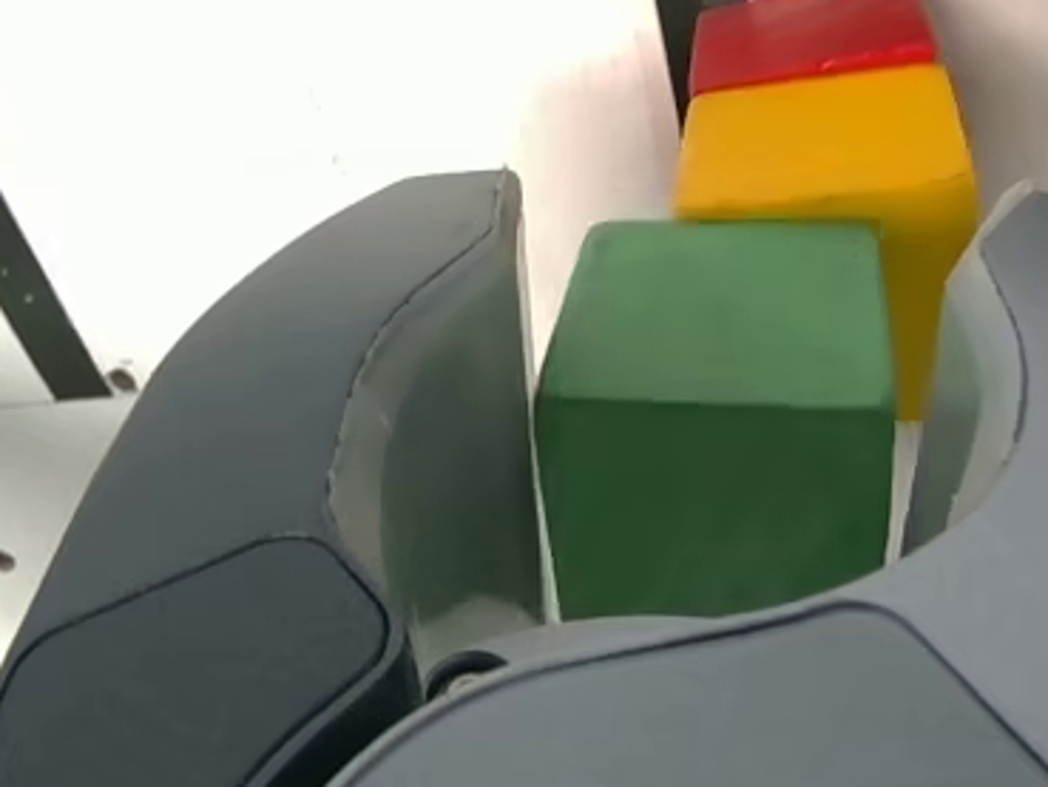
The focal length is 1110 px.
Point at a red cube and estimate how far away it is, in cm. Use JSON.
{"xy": [819, 29], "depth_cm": 19.4}
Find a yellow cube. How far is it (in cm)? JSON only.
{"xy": [830, 143], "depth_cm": 16.1}
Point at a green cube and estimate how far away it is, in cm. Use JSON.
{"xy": [714, 410], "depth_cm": 11.5}
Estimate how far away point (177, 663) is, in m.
0.068
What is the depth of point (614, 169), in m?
0.241
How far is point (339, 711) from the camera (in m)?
0.064
